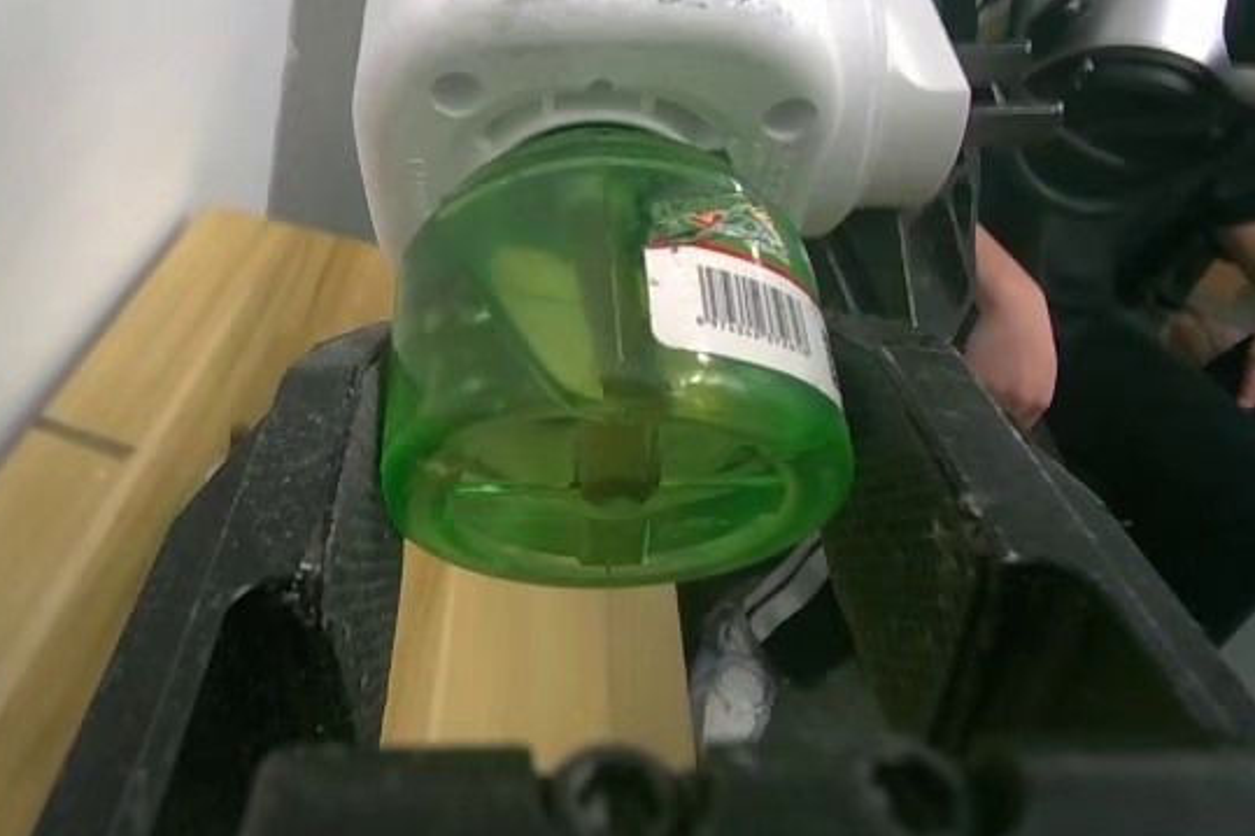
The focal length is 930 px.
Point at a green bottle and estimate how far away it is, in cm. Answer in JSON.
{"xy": [613, 413], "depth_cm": 7.0}
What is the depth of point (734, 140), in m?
0.099
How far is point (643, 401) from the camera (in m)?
0.070
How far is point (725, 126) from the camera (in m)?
0.097
